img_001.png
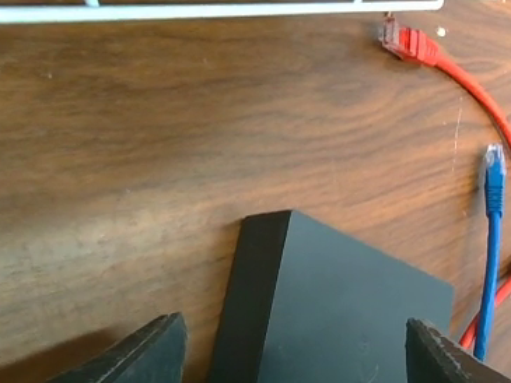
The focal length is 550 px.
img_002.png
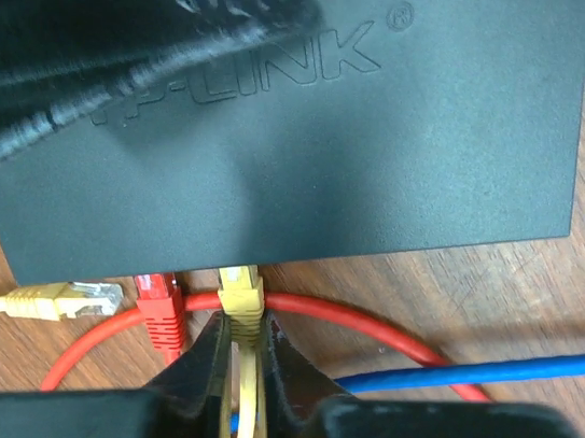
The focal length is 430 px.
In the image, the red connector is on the left.
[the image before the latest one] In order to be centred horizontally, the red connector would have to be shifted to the left.
